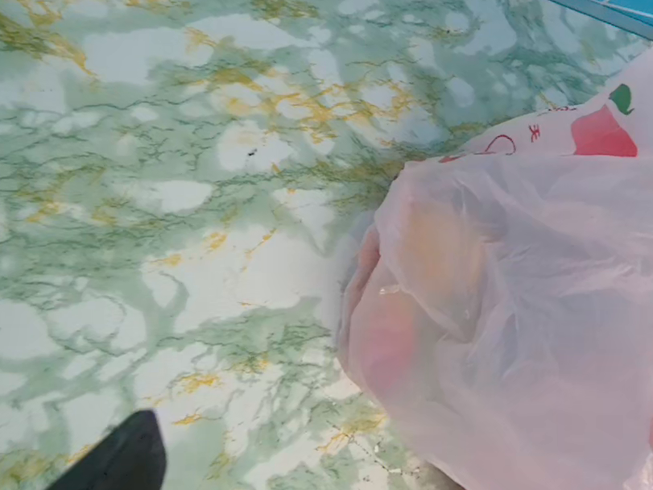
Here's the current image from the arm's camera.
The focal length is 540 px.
> Need the closer of point (x=13, y=381) and point (x=423, y=50) to the camera.
Going with point (x=13, y=381).
> Tell me the distance from the viewpoint to point (x=597, y=455).
I'd estimate 0.225 m.
> Please tell me the depth of point (x=215, y=409) as seen from the camera.
Point (x=215, y=409) sits about 0.431 m away.
